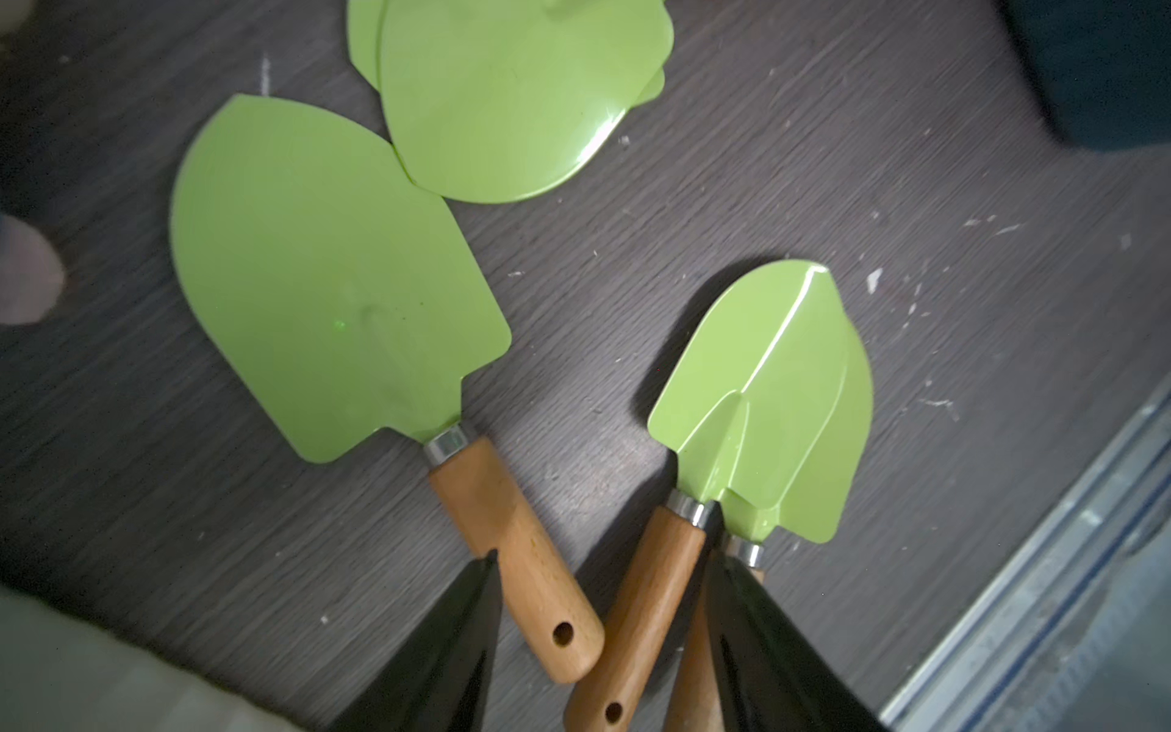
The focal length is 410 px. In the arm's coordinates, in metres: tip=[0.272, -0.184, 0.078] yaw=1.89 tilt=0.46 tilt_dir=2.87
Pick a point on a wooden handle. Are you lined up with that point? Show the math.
Wooden handle: pixel (473, 484)
Spot straight below the gripper: (552, 477)
Offset right in the picture ~ -0.028 m
Offset up in the picture ~ 0.009 m
Picture right, in the arm's axes = (cos(yaw), sin(yaw)) = (cos(1.89), sin(1.89)) = (-0.314, 0.949)
Picture up, in the arm's axes = (-sin(yaw), cos(yaw)) = (-0.949, -0.314)
Move = offset right * picture right + offset up * picture up = -0.028 * (-0.314, 0.949) + 0.009 * (-0.949, -0.314) = (0.000, -0.029) m
Target = tip + move = (0.272, -0.184) + (0.000, -0.029) = (0.272, -0.213) m
Length of the move = sqrt(0.000**2 + (-0.029)**2) = 0.029 m
Lined up (within 0.02 m)? 0.029 >= 0.02, so no
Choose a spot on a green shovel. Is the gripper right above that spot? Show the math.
Green shovel: pixel (335, 288)
Spot straight below the gripper: (552, 477)
Offset right in the picture ~ -0.067 m
Offset up in the picture ~ 0.065 m
Picture right, in the arm's axes = (cos(yaw), sin(yaw)) = (cos(1.89), sin(1.89)) = (-0.314, 0.949)
Picture up, in the arm's axes = (-sin(yaw), cos(yaw)) = (-0.949, -0.314)
Move = offset right * picture right + offset up * picture up = -0.067 * (-0.314, 0.949) + 0.065 * (-0.949, -0.314) = (-0.041, -0.084) m
Target = tip + move = (0.272, -0.184) + (-0.041, -0.084) = (0.231, -0.268) m
Length of the move = sqrt((-0.041)**2 + (-0.084)**2) = 0.093 m
Lined up (within 0.02 m)? 0.093 >= 0.02, so no
